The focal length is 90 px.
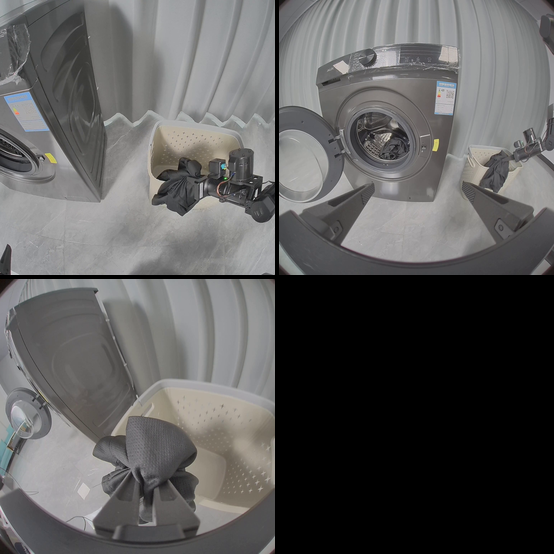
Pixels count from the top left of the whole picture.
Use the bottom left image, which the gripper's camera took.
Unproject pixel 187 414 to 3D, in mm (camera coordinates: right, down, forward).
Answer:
(186, -6, 316)

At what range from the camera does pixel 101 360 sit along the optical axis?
1.198 feet

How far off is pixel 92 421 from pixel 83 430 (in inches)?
2.06

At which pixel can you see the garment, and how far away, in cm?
(154,447), 6.9 cm

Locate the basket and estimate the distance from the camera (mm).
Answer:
(222,393), 191 mm

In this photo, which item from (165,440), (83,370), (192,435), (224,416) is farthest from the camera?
(192,435)

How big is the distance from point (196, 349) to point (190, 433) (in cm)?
43.5

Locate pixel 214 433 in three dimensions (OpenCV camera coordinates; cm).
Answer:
(28.3, 6.2, 27.2)

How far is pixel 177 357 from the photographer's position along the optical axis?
48.2 centimetres

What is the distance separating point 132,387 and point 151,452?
0.561m

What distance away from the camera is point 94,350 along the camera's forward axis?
0.323m

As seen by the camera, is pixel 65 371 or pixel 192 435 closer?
pixel 65 371

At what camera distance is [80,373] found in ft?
0.993

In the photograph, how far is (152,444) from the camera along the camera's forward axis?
70 millimetres

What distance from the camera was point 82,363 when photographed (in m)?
0.296

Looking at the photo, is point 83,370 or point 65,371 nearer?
point 65,371

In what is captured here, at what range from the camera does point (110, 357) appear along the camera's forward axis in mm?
399

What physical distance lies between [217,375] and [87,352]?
0.668m

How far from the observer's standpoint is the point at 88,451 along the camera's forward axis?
0.658 metres
